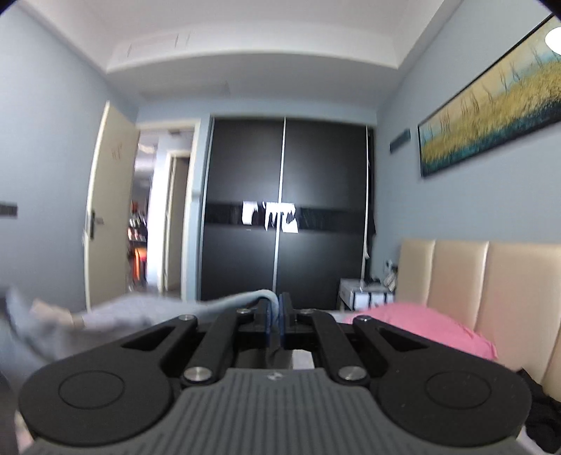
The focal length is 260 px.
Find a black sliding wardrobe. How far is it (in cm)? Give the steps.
Location: (285, 209)
Endpoints: (204, 207), (366, 217)
Span in pixels = sqrt((366 - 204)^2 + (217 - 207)^2) = 162 px
True span: about 168.9 cm
Depth = focal length * true span / span in pixels = 260 * 168.9 / 162 = 271.1 cm
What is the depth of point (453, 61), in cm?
103.1
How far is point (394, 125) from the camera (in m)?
2.08
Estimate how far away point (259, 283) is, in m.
2.64
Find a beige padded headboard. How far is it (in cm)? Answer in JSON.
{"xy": [466, 293], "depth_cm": 96.4}
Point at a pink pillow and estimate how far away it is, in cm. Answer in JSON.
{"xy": [413, 318], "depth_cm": 99.9}
